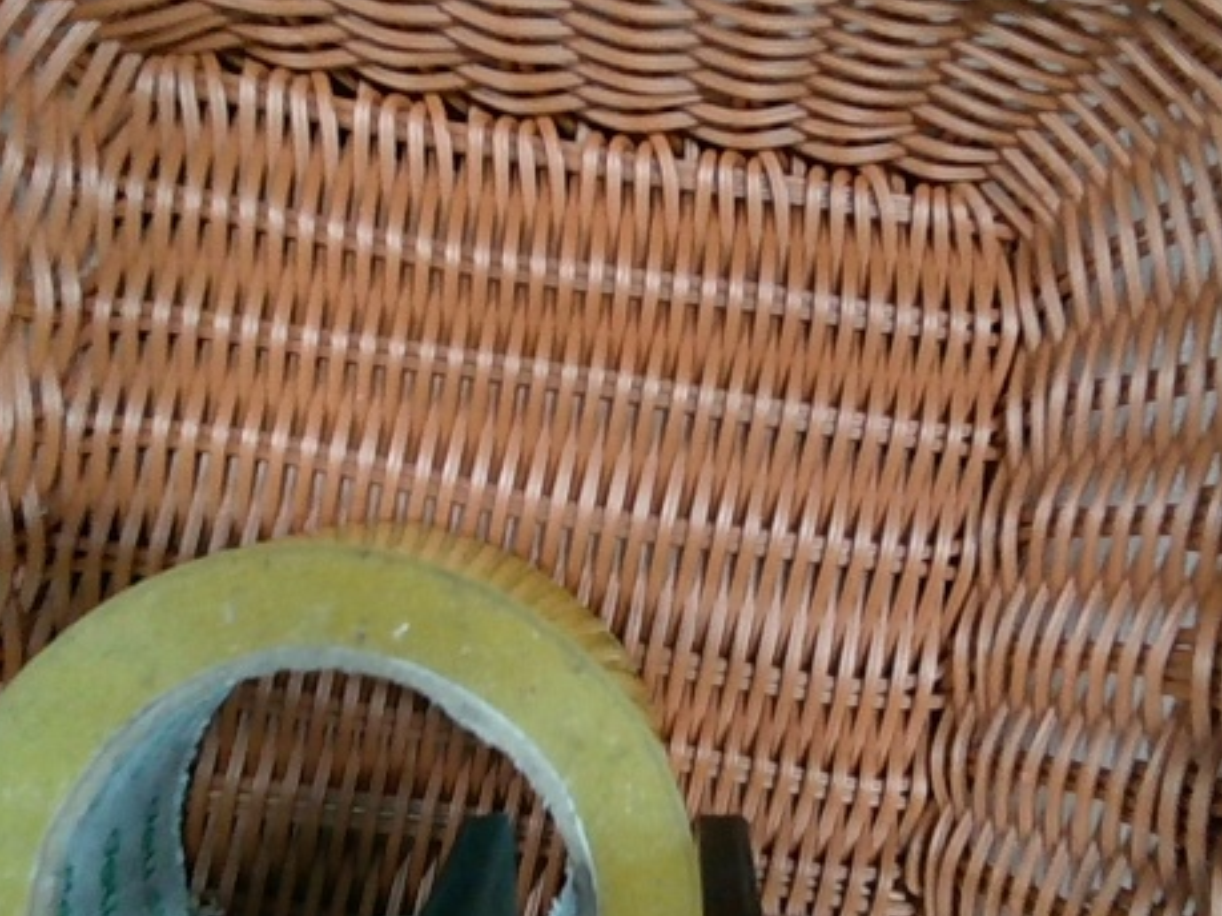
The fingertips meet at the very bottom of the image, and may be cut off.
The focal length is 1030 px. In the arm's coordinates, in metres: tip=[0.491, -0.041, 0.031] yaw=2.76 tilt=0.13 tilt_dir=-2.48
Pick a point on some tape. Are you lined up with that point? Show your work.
Tape: pixel (51, 893)
Spot straight below the gripper: (601, 874)
Gap right in the image ≈ -0.077 m
Gap up in the image ≈ 0.006 m
Image right, in the arm's axes = (cos(yaw), sin(yaw)) = (cos(2.76), sin(2.76)) = (-0.928, 0.372)
Image up, in the arm's axes = (-sin(yaw), cos(yaw)) = (-0.372, -0.928)
Move = gap right × image right + gap up × image up = -0.077 × (-0.928, 0.372) + 0.006 × (-0.372, -0.928) = (0.069, -0.034) m
Goal = tip + move = (0.491, -0.041) + (0.069, -0.034) = (0.560, -0.075) m
Length of the move = √(0.069² + (-0.034)²) = 0.077 m
Lined up (within 0.02 m)? 0.077 ≥ 0.02, so no
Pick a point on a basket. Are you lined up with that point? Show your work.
Basket: pixel (903, 267)
Spot straight below the gripper: (601, 874)
Gap right in the image ≈ 0.061 m
Gap up in the image ≈ 0.103 m
Image right, in the arm's axes = (cos(yaw), sin(yaw)) = (cos(2.76), sin(2.76)) = (-0.928, 0.372)
Image up, in the arm's axes = (-sin(yaw), cos(yaw)) = (-0.372, -0.928)
Move = gap right × image right + gap up × image up = 0.061 × (-0.928, 0.372) + 0.103 × (-0.372, -0.928) = (-0.095, -0.073) m
Goal = tip + move = (0.491, -0.041) + (-0.095, -0.073) = (0.396, -0.114) m
Length of the move = √((-0.095)² + (-0.073)²) = 0.120 m
Lined up (within 0.02 m)? 0.120 ≥ 0.02, so no
